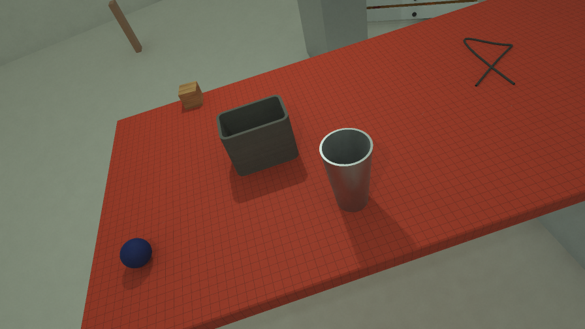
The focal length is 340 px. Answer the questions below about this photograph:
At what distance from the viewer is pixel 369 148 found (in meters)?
0.428

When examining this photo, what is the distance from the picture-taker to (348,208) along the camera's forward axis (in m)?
0.481

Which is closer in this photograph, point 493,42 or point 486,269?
point 493,42

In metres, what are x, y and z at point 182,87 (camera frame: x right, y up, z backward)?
(-0.237, 0.165, -0.734)

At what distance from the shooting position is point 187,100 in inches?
28.68

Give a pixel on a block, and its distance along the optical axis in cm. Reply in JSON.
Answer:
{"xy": [190, 95], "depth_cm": 72.2}

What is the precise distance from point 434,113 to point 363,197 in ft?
0.754

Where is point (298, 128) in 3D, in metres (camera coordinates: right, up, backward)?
(0.011, 0.067, -0.631)

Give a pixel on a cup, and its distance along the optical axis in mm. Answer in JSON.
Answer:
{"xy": [348, 175], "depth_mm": 416}

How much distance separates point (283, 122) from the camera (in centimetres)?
52.0

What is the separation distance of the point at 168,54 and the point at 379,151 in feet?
8.133

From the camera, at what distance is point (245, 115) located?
0.573 m

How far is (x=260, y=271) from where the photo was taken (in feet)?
1.494

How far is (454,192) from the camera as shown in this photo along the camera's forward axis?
1.563ft

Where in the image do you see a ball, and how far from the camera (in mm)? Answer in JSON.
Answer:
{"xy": [136, 252], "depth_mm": 472}

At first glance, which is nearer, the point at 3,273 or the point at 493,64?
the point at 493,64

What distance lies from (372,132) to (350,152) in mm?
139

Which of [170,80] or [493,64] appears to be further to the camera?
[170,80]

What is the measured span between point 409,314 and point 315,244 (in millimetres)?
778

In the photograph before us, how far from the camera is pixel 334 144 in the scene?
0.453m
